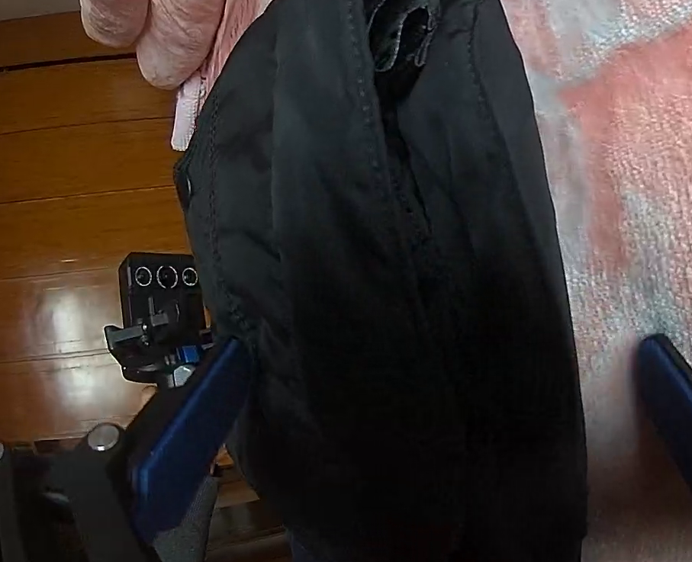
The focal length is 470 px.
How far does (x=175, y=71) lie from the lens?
1.037 meters

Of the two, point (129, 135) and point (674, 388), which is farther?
point (129, 135)

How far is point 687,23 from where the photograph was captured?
0.066m

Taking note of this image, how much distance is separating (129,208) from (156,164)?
27.6 centimetres

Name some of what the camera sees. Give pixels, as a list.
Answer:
- pants (381, 245)
- wooden wardrobe wall (22, 245)

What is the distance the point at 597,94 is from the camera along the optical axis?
9.5 centimetres

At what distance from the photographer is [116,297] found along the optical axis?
2173 mm

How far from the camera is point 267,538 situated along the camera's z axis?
9.648 ft

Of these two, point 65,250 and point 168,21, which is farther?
point 65,250

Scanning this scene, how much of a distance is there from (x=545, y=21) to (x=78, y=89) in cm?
277.9

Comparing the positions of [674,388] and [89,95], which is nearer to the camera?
[674,388]

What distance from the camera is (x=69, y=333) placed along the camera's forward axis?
81.06 inches

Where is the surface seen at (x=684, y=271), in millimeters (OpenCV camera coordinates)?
(71, 0, 81)

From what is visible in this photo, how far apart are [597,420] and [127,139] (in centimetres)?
261.2

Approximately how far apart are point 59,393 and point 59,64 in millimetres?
1752

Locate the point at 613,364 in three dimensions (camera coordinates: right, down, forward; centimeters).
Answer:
(6.6, 2.3, 10.4)

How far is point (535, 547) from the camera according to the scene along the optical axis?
10.9 centimetres

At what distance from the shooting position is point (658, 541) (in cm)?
9.1
